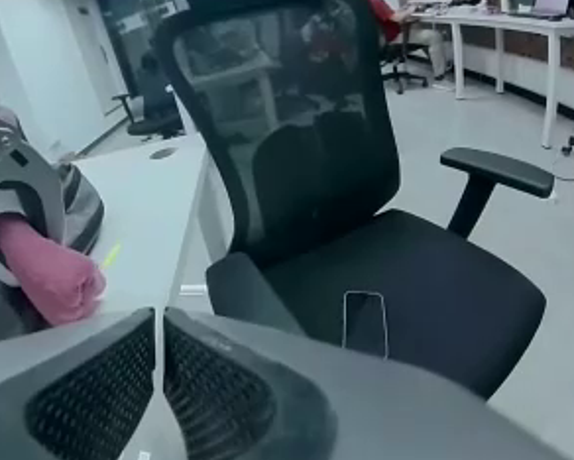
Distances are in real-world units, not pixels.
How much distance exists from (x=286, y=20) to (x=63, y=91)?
11.946ft

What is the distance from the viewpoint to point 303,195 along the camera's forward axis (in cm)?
67.2

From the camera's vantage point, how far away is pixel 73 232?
0.868 ft

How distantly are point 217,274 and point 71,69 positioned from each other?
13.524ft

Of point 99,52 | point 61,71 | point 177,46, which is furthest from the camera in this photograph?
point 99,52

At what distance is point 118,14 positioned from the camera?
11.437 ft

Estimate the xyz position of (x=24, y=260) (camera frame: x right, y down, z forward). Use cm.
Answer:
(-17.4, 3.1, 15.3)

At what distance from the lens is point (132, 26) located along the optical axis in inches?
143.90

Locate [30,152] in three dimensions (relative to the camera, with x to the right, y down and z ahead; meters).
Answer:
(-0.164, -0.046, 0.139)

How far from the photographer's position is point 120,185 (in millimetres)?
444

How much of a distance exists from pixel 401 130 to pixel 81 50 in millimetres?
4190

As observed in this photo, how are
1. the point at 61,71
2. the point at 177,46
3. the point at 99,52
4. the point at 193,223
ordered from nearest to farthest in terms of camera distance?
the point at 193,223, the point at 177,46, the point at 61,71, the point at 99,52

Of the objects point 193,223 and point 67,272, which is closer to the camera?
point 67,272

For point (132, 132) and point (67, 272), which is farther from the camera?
point (132, 132)

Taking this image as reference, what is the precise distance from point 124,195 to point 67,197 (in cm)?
11.8

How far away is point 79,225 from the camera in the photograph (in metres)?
0.276

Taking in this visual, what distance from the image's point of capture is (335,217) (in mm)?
754

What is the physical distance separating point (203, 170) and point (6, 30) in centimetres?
343.1

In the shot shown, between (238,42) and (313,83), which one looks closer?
(238,42)

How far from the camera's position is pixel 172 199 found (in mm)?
384

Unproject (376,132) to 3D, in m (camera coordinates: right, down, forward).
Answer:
(0.213, -0.212, 0.695)

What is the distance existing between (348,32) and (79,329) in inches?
28.72

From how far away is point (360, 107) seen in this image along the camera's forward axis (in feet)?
2.167
